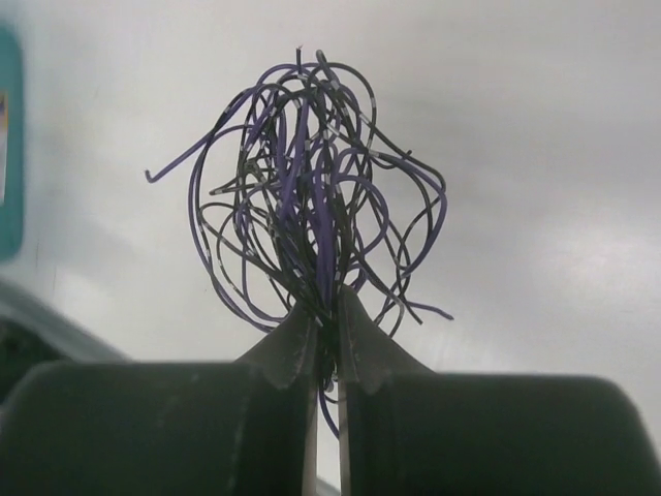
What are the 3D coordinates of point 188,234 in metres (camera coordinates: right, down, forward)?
(-0.143, -0.014, 0.400)

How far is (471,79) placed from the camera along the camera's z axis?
0.282 meters

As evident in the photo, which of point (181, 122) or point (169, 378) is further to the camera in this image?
point (181, 122)

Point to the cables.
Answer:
(310, 196)

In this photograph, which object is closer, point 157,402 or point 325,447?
point 157,402

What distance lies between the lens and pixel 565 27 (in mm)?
256

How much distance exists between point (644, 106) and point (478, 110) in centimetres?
9.6

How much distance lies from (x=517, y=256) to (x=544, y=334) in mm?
56

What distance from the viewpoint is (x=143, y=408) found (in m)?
0.032

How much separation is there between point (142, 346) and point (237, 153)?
24.3cm

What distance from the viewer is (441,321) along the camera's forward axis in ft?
0.991

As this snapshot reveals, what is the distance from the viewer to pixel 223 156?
376 mm

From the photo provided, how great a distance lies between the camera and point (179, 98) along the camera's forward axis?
1.291 feet

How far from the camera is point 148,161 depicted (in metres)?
0.416

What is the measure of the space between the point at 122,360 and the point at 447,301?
37.4 centimetres

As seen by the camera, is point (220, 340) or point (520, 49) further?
point (220, 340)

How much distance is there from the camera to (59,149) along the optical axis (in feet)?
1.564

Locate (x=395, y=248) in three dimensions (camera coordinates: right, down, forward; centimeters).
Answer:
(4.9, 0.0, 31.5)
